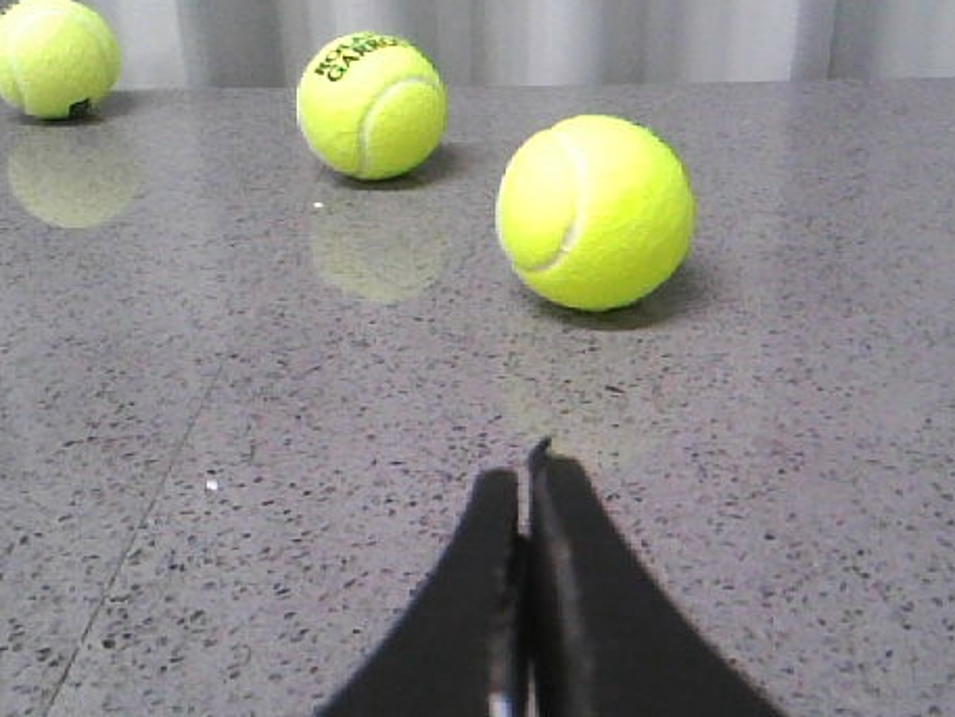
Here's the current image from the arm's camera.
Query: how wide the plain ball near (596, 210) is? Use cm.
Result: The plain ball near (596, 210): about 6.6 centimeters.
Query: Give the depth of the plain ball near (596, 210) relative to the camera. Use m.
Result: It's roughly 0.322 meters from the lens.
